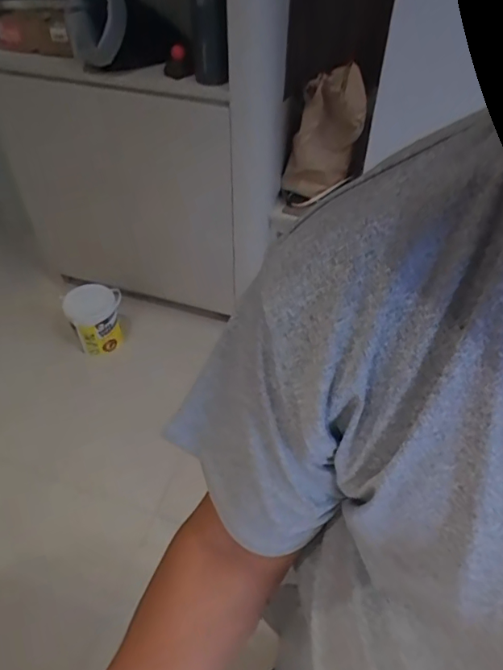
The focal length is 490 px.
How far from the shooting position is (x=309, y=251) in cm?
22.0

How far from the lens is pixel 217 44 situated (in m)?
1.126

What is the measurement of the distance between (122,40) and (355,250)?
125.1cm

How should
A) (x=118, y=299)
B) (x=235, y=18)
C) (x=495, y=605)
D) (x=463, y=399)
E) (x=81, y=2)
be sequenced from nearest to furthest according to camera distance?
(x=463, y=399) < (x=495, y=605) < (x=235, y=18) < (x=81, y=2) < (x=118, y=299)

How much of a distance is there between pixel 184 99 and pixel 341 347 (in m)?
1.223

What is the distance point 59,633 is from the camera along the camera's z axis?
4.405ft

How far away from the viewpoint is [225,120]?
121.5 cm

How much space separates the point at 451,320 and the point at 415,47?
4.454 ft

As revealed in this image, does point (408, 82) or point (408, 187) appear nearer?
point (408, 187)

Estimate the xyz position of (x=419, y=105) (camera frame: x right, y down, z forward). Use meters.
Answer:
(0.474, -0.647, 1.376)

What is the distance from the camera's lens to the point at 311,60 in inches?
52.40

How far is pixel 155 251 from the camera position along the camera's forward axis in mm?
1528

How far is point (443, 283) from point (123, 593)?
1522 mm

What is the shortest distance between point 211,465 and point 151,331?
165.2cm

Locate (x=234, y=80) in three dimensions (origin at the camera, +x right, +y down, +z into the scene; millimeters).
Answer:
(-40, -613, 1173)

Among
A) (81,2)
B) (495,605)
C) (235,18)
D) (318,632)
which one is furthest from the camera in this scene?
(81,2)

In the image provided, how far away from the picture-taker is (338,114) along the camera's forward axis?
4.495ft

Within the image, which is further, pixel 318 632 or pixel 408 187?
pixel 318 632

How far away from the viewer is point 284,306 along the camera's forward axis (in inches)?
8.92

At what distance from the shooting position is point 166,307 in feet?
5.953

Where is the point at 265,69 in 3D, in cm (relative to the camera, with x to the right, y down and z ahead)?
(3.5, -66.2, 121.6)

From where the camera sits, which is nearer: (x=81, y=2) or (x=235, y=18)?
(x=235, y=18)
